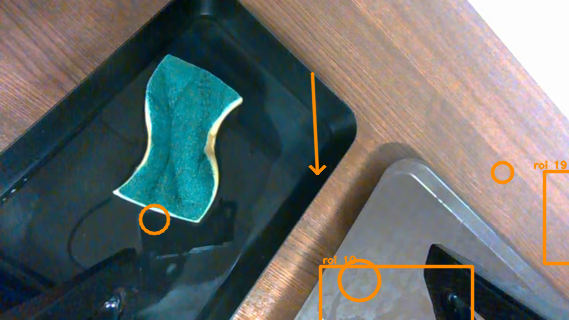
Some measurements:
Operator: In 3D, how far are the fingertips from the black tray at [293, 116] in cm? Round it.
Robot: 21cm
